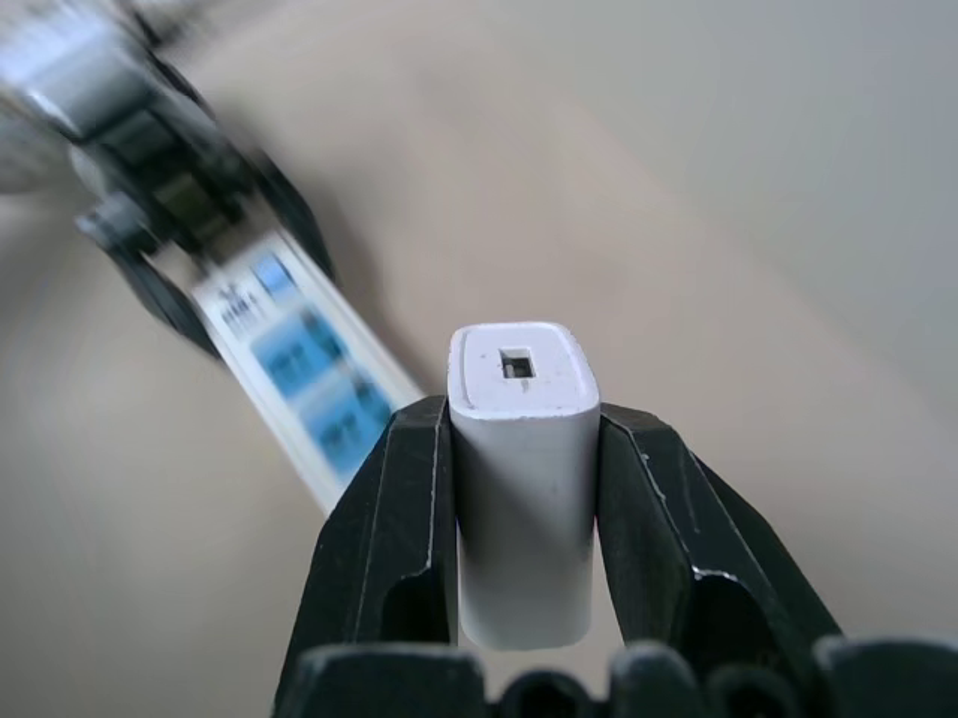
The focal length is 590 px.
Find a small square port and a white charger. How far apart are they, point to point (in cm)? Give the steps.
Small square port: at (518, 364), depth ≈ 9.6 cm
White charger: at (524, 462), depth ≈ 8.4 cm
Offset in the image plane ≈ 1.4 cm
Depth offset = 9.6 - 8.4 = 1.2 cm
Total distance = √(offset in the image plane² + depth offset²) = √(1.4² + 1.2²) = 1.8 cm
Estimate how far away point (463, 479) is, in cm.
8.6
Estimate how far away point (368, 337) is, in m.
0.270
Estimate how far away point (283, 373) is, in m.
0.261
